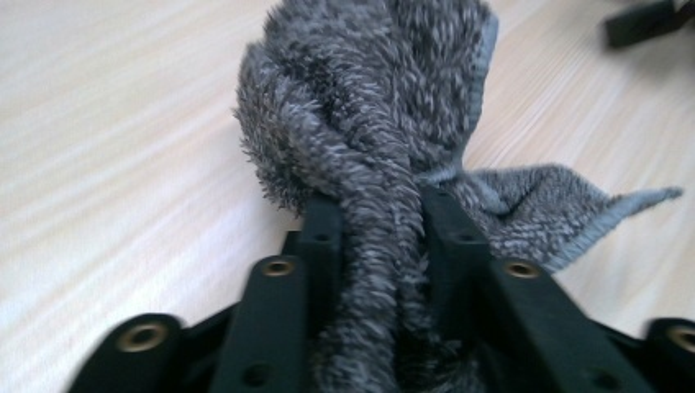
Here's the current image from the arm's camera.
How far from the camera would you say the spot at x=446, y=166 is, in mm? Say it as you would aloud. one hundred twenty-four millimetres
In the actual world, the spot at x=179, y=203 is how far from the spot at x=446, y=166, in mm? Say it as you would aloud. one hundred twelve millimetres
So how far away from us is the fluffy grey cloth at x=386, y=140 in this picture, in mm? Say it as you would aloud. ninety-six millimetres
